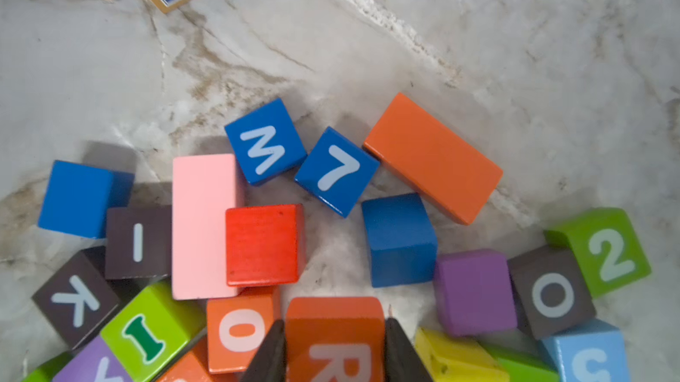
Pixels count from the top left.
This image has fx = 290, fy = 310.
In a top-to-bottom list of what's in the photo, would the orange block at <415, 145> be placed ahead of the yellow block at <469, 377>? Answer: yes
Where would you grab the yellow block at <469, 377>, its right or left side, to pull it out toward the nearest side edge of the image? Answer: right
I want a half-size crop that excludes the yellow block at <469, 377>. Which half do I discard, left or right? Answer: right
